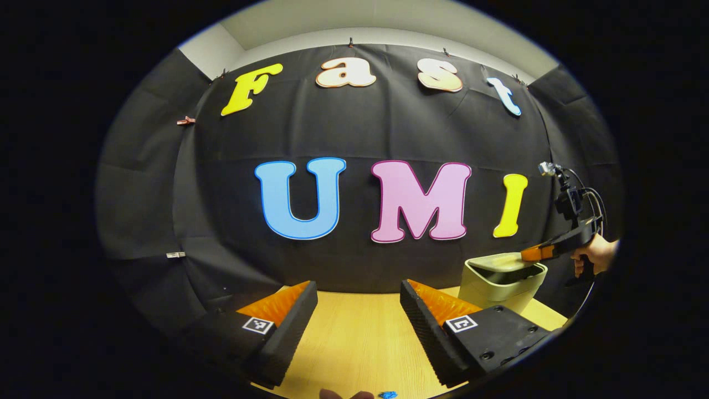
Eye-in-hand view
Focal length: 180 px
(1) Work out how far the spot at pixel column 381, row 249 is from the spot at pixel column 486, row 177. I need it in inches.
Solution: 20.2 inches
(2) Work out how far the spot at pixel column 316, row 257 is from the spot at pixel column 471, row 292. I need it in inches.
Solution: 21.0 inches
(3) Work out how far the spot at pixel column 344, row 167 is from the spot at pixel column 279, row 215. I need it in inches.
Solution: 11.4 inches
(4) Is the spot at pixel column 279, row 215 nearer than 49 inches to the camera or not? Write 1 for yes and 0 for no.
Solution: 1
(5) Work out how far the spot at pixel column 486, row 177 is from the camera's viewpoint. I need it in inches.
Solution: 21.4 inches
